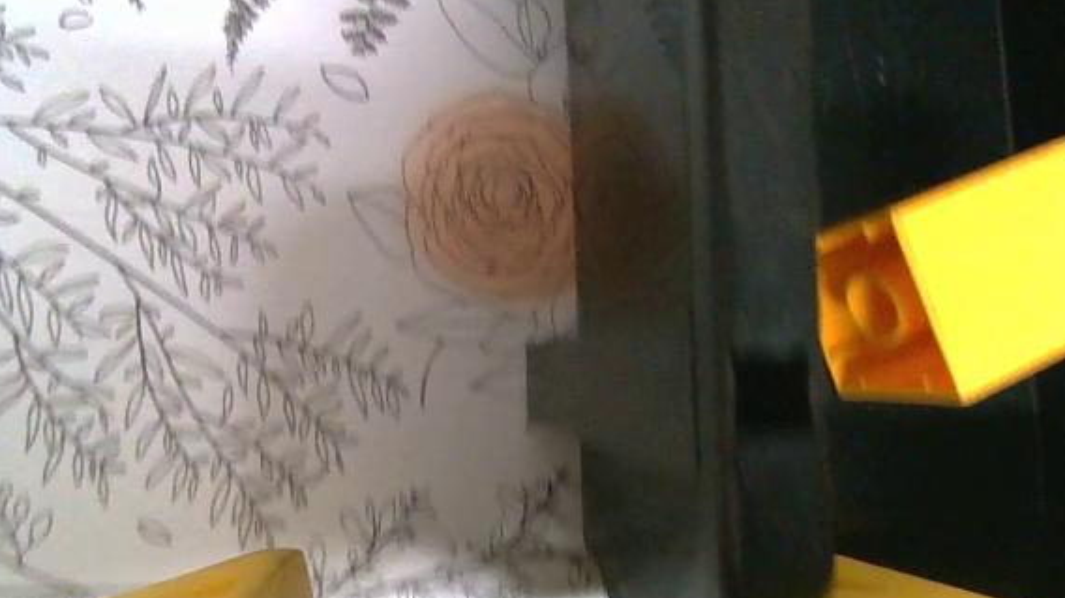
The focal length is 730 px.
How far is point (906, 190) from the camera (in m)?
0.15
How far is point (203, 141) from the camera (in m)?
0.13
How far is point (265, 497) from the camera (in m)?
0.12
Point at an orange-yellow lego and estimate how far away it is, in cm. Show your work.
Position in the image: (964, 287)
Edge pixels: (927, 192), (1004, 387)
Apparent span = sqrt((1004 - 927)^2 + (387 - 192)^2) = 210 px
Real span ≈ 3.3 cm
Distance from the camera = focal length * real span / apparent span = 730 * 3.3 / 210 = 11.5 cm
